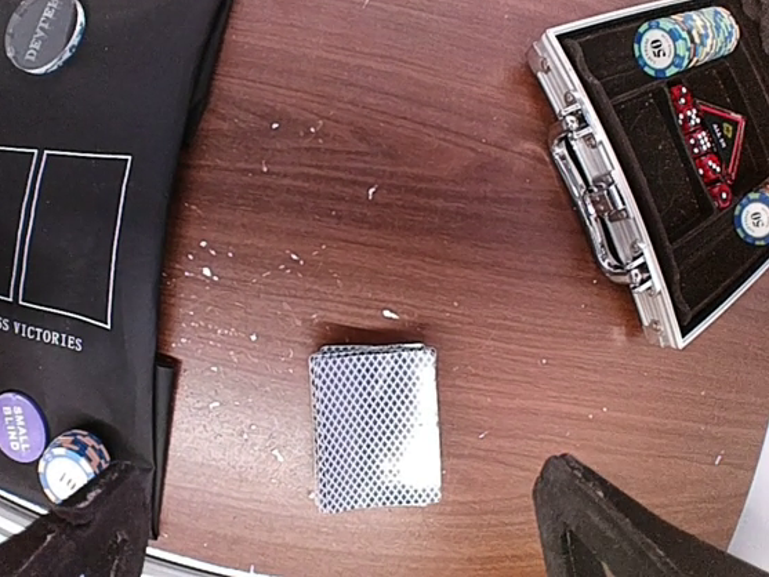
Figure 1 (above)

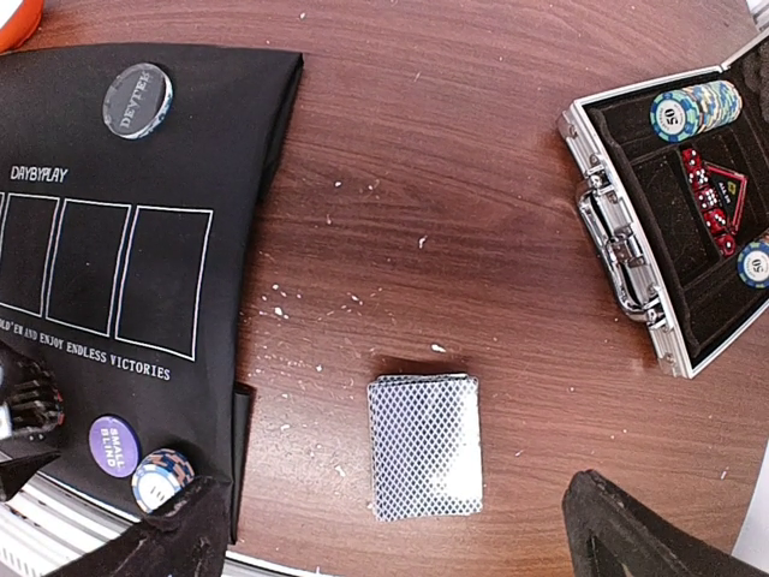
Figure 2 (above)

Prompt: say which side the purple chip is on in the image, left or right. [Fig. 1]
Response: left

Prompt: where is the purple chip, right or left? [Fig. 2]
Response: left

